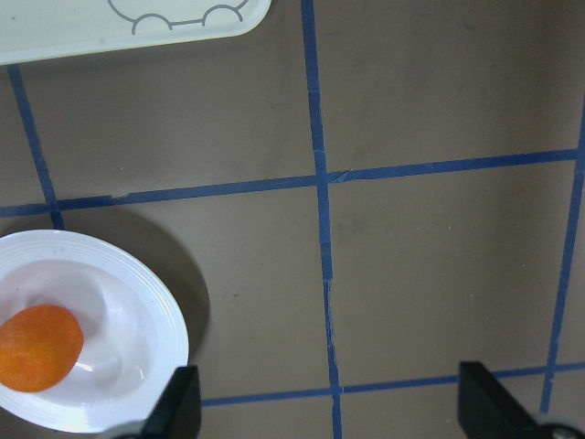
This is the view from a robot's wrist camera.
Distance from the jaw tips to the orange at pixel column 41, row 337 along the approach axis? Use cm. Something like 20.4 centimeters.
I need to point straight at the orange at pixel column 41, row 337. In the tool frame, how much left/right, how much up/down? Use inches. The alignment correction needed for the orange at pixel column 41, row 337 in the gripper's own frame is 9.2 inches to the left and 2.7 inches down.
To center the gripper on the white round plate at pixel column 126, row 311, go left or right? Pretty sure it's left.
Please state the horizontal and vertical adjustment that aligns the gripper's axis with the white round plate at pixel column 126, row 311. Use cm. Shift 17.8 centimeters to the left and 6.1 centimeters down.
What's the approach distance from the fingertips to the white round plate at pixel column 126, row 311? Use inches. The white round plate at pixel column 126, row 311: 9.9 inches.
